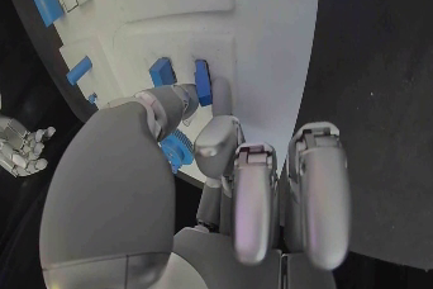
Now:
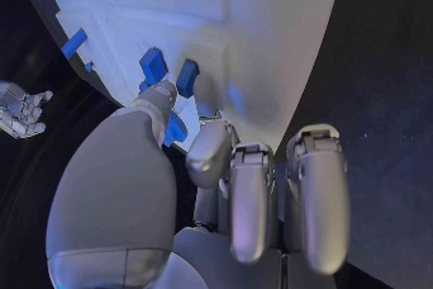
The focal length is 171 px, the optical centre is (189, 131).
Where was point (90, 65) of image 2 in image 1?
[93, 97]
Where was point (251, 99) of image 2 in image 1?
[261, 90]
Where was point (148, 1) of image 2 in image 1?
[159, 9]
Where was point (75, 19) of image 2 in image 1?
[79, 50]
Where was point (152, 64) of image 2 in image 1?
[162, 70]
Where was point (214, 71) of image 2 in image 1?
[224, 66]
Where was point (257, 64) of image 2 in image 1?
[264, 49]
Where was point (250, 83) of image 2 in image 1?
[258, 72]
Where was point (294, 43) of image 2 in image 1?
[294, 19]
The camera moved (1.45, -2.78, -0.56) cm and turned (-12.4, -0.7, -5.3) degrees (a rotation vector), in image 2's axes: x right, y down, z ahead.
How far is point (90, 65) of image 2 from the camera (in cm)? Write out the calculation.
Same point in image 1: (93, 97)
Lens distortion: too large to triangulate
Depth ≈ 26.6 cm
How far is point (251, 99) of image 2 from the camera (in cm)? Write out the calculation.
Same point in image 1: (261, 90)
Lens distortion: too large to triangulate
Depth ≈ 12.3 cm
